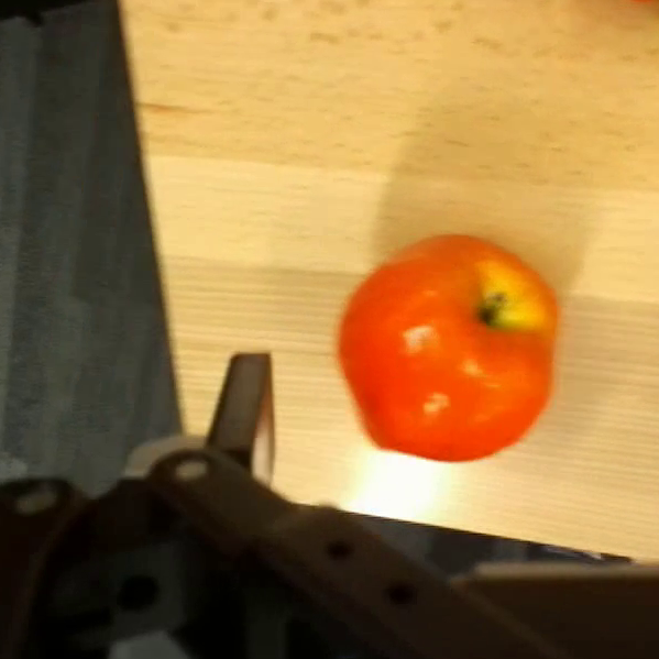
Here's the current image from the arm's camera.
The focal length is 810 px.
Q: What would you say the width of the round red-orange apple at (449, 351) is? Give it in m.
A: 0.073
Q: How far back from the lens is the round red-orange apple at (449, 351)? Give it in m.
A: 0.253
